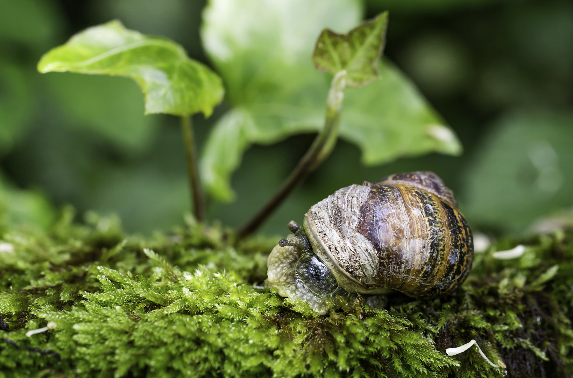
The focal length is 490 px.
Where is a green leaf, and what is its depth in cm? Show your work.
Location: (361, 124)
Edges: (205, 145), (436, 113)
Apparent span = √((436 − 205)² + (145 − 113)²) = 233 px
Actual span ≈ 5.7 cm
Depth = focal length × actual span ÷ apparent span = 490 × 5.7 ÷ 233 = 12.0 cm
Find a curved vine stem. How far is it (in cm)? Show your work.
Location: (309, 158)
Edges: (240, 238), (345, 71)
Apparent span = √((345 − 240)² + (238 − 71)²) = 197 px
Actual span ≈ 4.1 cm
Depth = focal length × actual span ÷ apparent span = 490 × 4.1 ÷ 197 = 10.2 cm
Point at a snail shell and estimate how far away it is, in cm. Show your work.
Location: (376, 242)
Edges: (269, 266), (467, 225)
Apparent span = √((467 − 269)² + (266 − 225)²) = 202 px
Actual span ≈ 3.4 cm
Depth = focal length × actual span ÷ apparent span = 490 × 3.4 ÷ 202 = 8.2 cm
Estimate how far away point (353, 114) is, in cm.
12.3
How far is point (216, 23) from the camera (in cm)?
11.3
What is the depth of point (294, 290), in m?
0.083
